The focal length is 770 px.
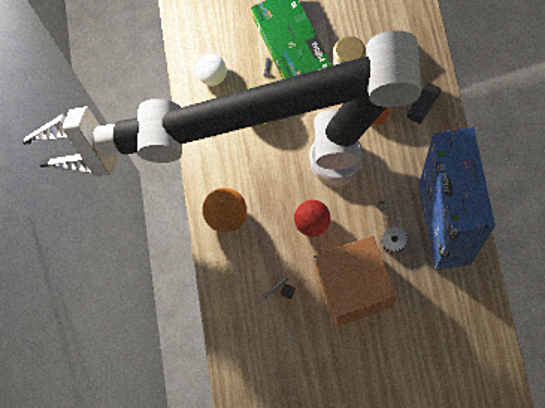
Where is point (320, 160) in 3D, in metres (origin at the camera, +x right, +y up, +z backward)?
(0.079, 0.070, -1.287)

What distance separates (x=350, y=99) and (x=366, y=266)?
281 mm

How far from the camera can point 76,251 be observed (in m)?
1.586

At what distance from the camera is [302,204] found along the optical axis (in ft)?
4.333

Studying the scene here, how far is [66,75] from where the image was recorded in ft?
5.855

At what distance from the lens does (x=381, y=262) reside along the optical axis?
123.9cm

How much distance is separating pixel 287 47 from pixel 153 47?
4.080 feet

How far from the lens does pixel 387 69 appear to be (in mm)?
1057

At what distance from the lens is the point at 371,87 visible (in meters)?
1.073

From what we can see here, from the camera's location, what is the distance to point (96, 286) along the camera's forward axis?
1.680m

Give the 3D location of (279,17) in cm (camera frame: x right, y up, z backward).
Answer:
(1.4, 33.8, -145.7)

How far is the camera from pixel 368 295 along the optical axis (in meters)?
1.222

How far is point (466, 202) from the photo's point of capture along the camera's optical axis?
1125 millimetres

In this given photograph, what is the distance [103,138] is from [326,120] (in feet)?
1.185

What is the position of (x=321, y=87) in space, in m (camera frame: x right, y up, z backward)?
(0.069, 0.162, -1.110)
